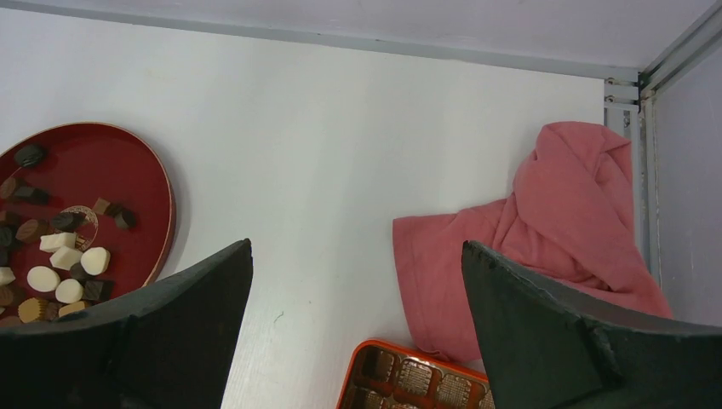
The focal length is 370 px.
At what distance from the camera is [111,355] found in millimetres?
65

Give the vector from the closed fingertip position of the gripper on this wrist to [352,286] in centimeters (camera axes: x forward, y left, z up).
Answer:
(29.5, 0.7, -8.1)

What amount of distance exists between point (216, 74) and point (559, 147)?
0.480 metres

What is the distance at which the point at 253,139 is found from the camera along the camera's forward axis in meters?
0.514

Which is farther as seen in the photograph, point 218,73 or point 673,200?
point 218,73

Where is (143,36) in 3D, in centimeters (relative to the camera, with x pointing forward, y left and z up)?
(58.4, 34.5, 27.1)

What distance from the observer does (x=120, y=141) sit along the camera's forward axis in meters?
0.519

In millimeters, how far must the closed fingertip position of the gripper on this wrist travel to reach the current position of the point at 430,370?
300

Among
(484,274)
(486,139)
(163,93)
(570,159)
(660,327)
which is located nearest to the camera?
(660,327)

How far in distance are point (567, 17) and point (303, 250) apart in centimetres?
44.8

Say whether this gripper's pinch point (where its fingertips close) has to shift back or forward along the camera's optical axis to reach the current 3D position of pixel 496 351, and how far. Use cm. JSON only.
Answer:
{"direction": "back", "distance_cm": 3.8}

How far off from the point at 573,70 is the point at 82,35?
2.503 feet

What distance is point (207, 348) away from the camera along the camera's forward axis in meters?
0.104

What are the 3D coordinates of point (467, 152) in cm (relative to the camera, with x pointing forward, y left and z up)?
(48.6, -14.4, 7.0)

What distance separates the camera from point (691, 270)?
413 mm

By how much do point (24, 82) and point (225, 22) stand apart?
0.325 metres

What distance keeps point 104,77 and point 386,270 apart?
52.3cm

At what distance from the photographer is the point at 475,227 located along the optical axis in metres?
0.438

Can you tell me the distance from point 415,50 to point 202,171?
35.3 centimetres

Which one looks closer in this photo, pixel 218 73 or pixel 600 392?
pixel 600 392

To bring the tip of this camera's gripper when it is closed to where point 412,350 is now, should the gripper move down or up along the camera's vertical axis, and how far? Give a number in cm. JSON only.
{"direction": "down", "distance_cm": 13.4}

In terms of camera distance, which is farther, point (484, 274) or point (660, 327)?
point (484, 274)

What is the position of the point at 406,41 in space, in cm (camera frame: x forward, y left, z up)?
(54.9, -7.1, 24.6)

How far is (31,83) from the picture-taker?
56.9 centimetres

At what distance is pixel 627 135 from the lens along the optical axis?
49.7 cm

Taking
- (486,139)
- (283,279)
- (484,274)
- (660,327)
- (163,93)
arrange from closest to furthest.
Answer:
(660,327)
(484,274)
(283,279)
(486,139)
(163,93)

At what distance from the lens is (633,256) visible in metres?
0.383
